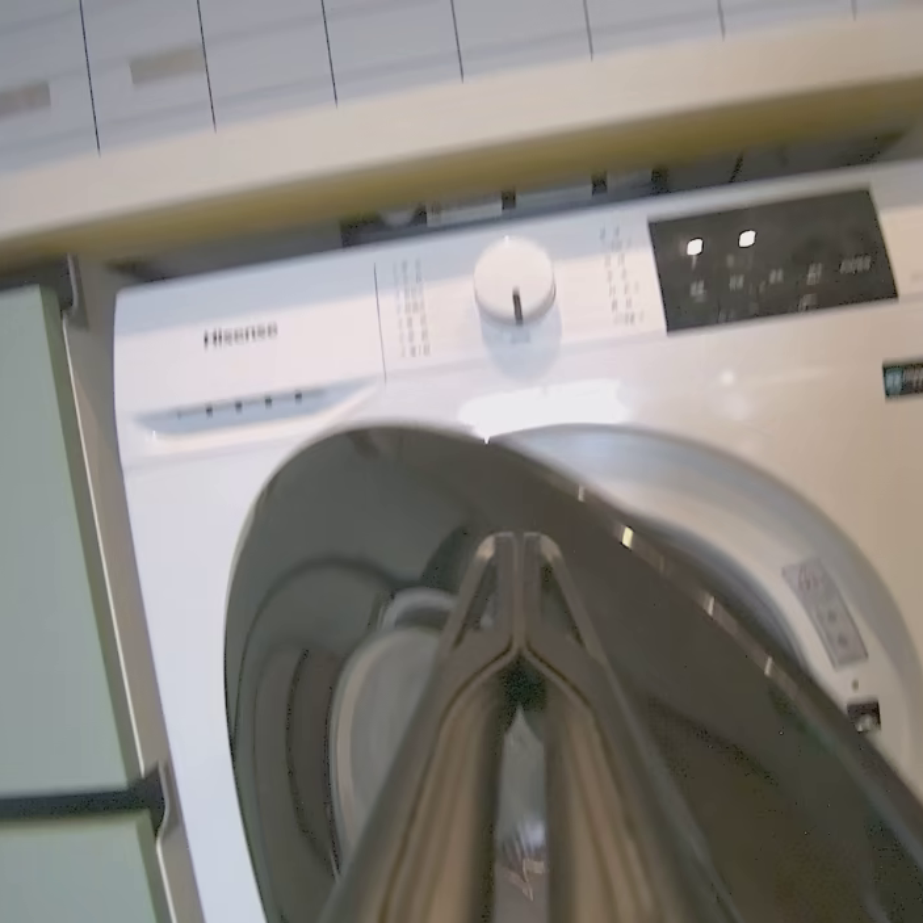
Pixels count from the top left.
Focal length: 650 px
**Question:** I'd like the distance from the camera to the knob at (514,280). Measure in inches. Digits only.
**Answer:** 16.0

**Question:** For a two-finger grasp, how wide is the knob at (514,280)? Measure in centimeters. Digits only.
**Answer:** 5.2

